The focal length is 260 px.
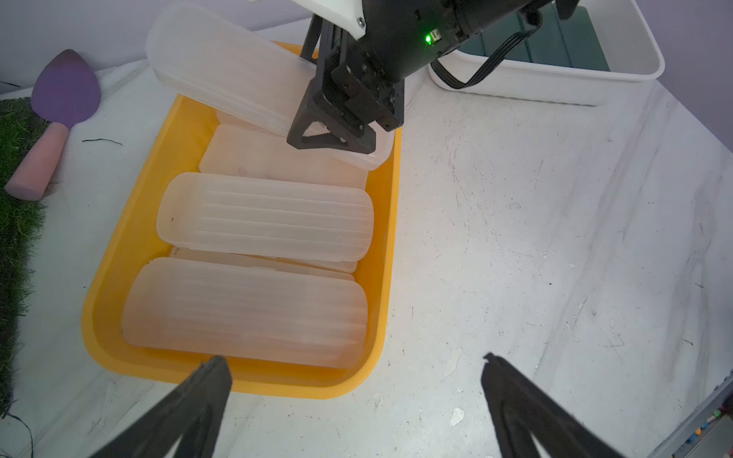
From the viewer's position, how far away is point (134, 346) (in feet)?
0.721

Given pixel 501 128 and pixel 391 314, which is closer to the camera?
pixel 391 314

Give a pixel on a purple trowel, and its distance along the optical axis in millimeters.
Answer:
(66,87), 341 millimeters

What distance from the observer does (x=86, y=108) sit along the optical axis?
343 millimetres

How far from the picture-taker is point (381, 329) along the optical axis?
220 millimetres

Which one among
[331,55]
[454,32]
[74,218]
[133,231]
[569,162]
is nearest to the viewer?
[454,32]

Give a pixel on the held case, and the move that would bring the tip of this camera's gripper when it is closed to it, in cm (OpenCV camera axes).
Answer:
(221, 68), offset (-12.2, -18.0, 13.1)

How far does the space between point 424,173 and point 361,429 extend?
29.2 centimetres

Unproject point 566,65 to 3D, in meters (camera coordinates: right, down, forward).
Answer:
(0.337, -0.246, 0.421)

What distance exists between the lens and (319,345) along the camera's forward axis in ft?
0.779

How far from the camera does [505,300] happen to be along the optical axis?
1.019 ft

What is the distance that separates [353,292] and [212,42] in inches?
9.86

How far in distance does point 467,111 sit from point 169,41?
0.382m

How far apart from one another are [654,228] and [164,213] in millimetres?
626

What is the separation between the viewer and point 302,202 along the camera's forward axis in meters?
0.295

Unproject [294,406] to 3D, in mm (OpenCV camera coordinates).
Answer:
(-66, 169, 257)

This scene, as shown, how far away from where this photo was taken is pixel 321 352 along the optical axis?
23.5 centimetres

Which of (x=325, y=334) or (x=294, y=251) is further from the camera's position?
(x=294, y=251)

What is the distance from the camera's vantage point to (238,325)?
0.236 metres
